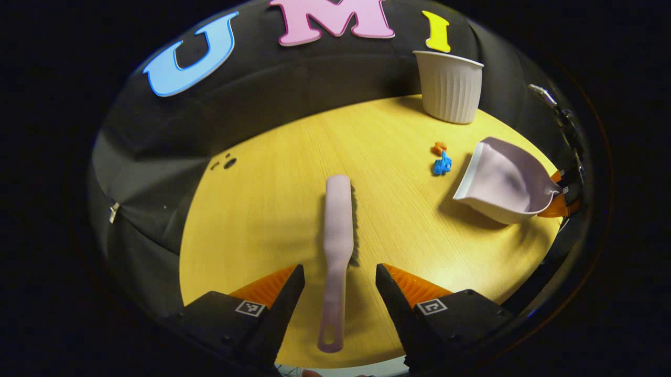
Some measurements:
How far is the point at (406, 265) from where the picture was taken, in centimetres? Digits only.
18.2
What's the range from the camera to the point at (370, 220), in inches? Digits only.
9.4
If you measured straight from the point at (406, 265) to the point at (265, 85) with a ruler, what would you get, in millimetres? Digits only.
542
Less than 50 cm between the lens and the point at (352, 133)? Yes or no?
yes
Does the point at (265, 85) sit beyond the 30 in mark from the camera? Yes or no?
no
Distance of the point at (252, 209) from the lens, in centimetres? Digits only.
30.1
